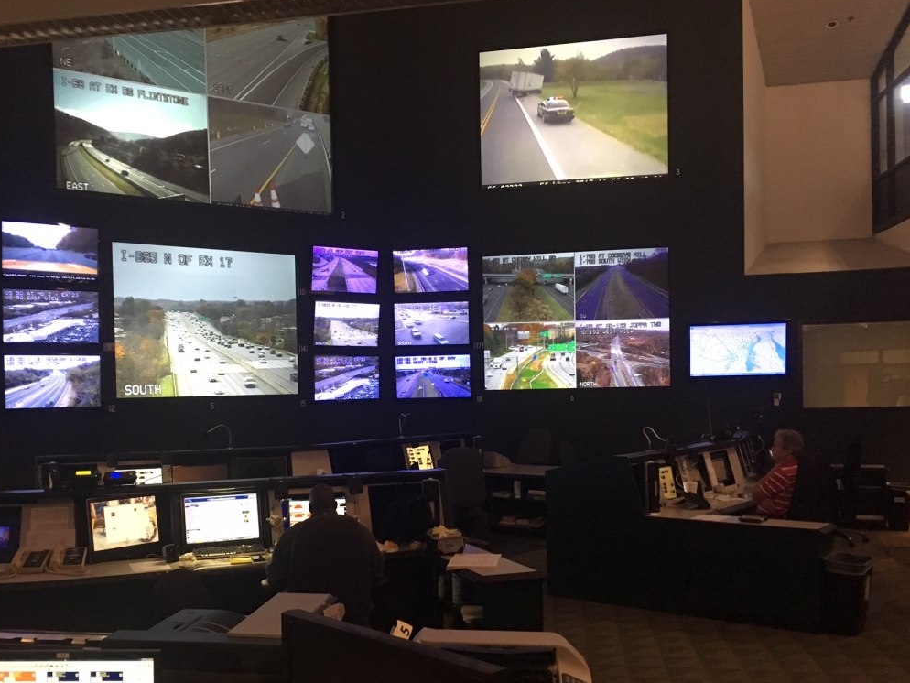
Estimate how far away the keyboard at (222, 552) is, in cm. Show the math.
Endpoints: (192, 553), (262, 549)
Physical span ≈ 43.4 cm
Span in the image = √((262 - 192)² + (553 - 549)²) = 70 px
Focal length ≈ 740 px
Distance = focal length × physical span / span in the image = 740 × 43.4 / 70 = 458.8 cm
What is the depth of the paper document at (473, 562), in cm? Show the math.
Endpoints: (448, 562), (500, 559)
Physical span ≈ 31.4 cm
Span in the image = √((500 - 448)² + (562 - 559)²) = 52 px
Distance = focal length × physical span / span in the image = 740 × 31.4 / 52 = 446.8 cm
